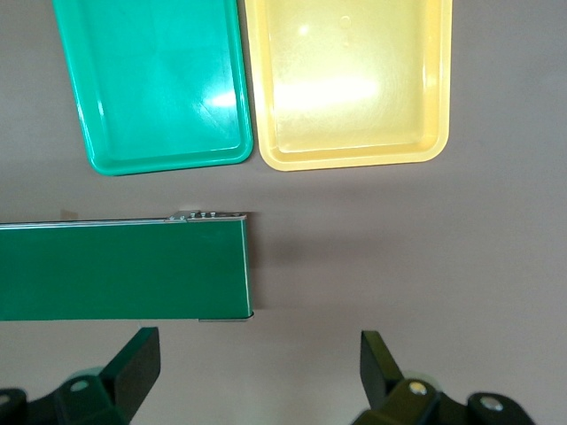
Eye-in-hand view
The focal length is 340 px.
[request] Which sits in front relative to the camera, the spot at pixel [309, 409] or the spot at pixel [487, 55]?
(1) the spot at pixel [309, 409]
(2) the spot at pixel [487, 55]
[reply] (2)
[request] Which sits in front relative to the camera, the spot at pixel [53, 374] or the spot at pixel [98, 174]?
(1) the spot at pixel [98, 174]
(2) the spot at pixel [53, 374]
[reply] (1)
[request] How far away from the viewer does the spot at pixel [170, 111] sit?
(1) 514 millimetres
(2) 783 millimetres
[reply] (1)
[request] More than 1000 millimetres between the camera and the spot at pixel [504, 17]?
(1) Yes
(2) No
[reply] (2)
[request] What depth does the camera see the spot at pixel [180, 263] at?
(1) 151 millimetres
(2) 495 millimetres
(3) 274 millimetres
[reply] (2)
